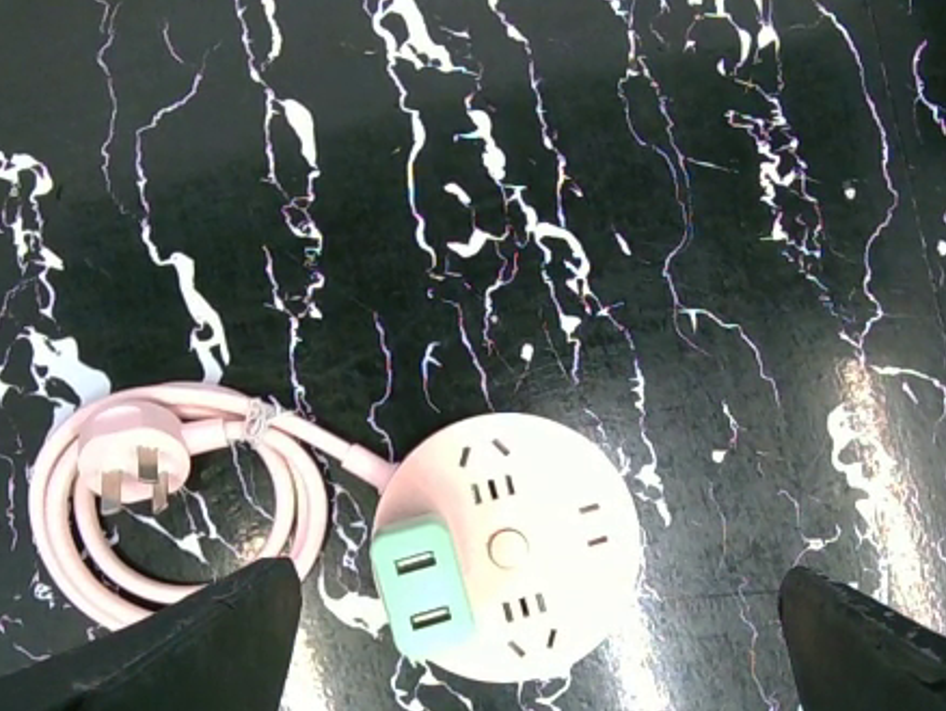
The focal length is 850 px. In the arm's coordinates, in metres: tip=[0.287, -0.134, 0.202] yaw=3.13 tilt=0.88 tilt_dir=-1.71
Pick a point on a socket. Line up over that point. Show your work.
Socket: at (532, 500)
Where the gripper would land: (475, 535)
Gap right in the image ≈ 0.021 m
Gap up in the image ≈ 0.013 m
Image right, in the arm's axes = (cos(yaw), sin(yaw)) = (cos(3.13), sin(3.13)) = (-1.000, 0.012)
Image up, in the arm's axes = (-sin(yaw), cos(yaw)) = (-0.012, -1.000)
Move = gap right · image right + gap up · image up = 0.021 · (-1.000, 0.012) + 0.013 · (-0.012, -1.000) = (-0.021, -0.013) m
New position = tip + move = (0.287, -0.134) + (-0.021, -0.013) = (0.266, -0.147) m
Length of the move = √((-0.021)² + (-0.013)²) = 0.025 m
Lined up before the move (within 0.02 m)? 0.025 ≥ 0.02, so no
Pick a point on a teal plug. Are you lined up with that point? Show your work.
Teal plug: at (415, 569)
Where the gripper would land: (475, 535)
Gap right in the image ≈ -0.022 m
Gap up in the image ≈ -0.008 m
Image right, in the arm's axes = (cos(yaw), sin(yaw)) = (cos(3.13), sin(3.13)) = (-1.000, 0.012)
Image up, in the arm's axes = (-sin(yaw), cos(yaw)) = (-0.012, -1.000)
Move = gap right · image right + gap up · image up = -0.022 · (-1.000, 0.012) + (-0.008) · (-0.012, -1.000) = (0.022, 0.008) m
New position = tip + move = (0.287, -0.134) + (0.022, 0.008) = (0.309, -0.126) m
Length of the move = √(0.022² + 0.008²) = 0.023 m
Lined up (within 0.02 m)? 0.023 ≥ 0.02, so no
